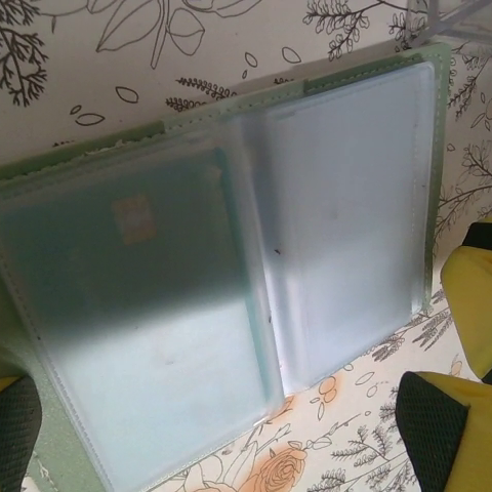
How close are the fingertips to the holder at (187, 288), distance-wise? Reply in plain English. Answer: Straight-line range from the fingertips to the holder at (187, 288): 2.8 centimetres.
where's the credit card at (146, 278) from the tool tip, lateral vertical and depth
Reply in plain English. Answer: The displacement from the fingertips to the credit card at (146, 278) in the end-effector frame is 1.8 centimetres to the left, 2.1 centimetres up and 1.7 centimetres forward.
